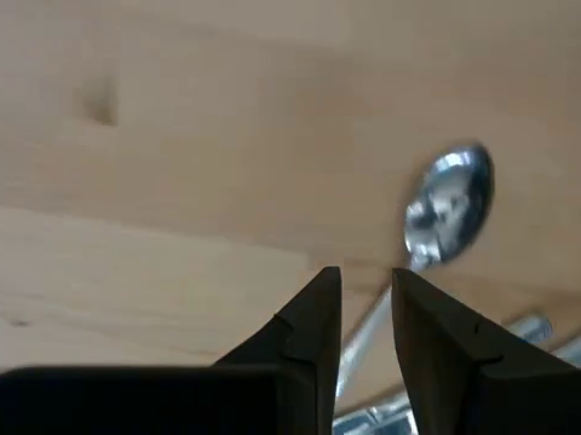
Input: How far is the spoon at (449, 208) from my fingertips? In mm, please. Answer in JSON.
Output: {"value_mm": 93}
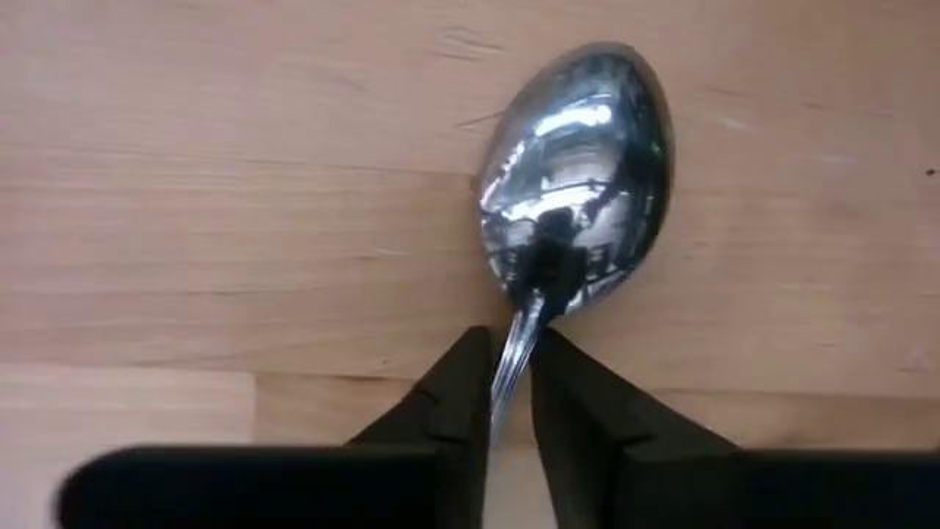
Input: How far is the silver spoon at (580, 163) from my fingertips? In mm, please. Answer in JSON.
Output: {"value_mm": 44}
